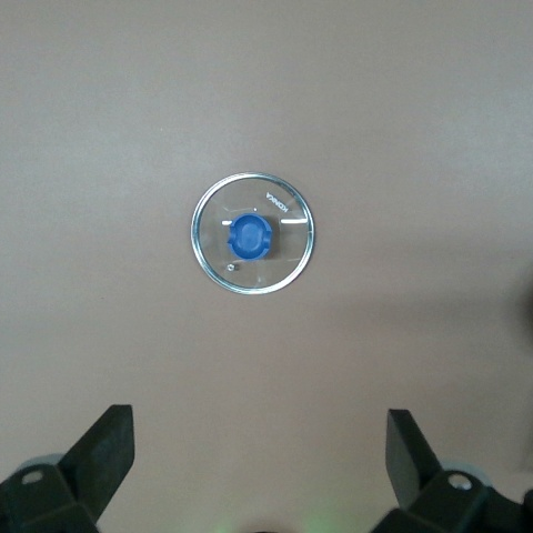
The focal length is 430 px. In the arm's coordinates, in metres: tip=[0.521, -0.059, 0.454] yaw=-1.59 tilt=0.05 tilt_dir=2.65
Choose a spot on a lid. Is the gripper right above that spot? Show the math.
Lid: pixel (252, 235)
Going straight down, the gripper lands at: (288, 272)
Error right in the image: about -0.043 m
Error up in the image: about 0.055 m
Image right, in the arm's axes = (cos(yaw), sin(yaw)) = (cos(-1.59), sin(-1.59)) = (-0.019, -1.000)
Image up, in the arm's axes = (-sin(yaw), cos(yaw)) = (1.000, -0.019)
Move = error right * image right + error up * image up = -0.043 * (-0.019, -1.000) + 0.055 * (1.000, -0.019) = (0.056, 0.042) m
Target = tip + move = (0.521, -0.059) + (0.056, 0.042) = (0.577, -0.017) m
Distance to move = sqrt(0.056^2 + 0.042^2) = 0.070 m
Lined up (within 0.02 m)? 0.070 >= 0.02, so no
